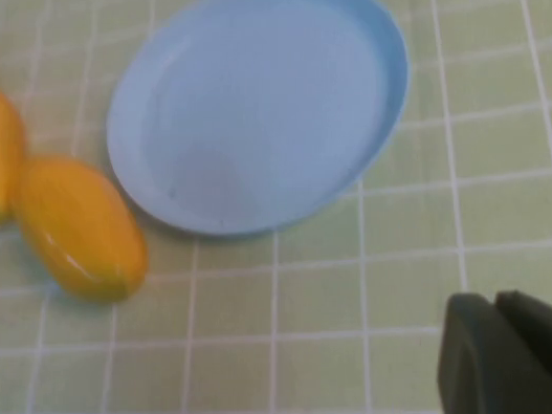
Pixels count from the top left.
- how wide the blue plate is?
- 0.188 metres
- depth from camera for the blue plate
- 0.402 metres
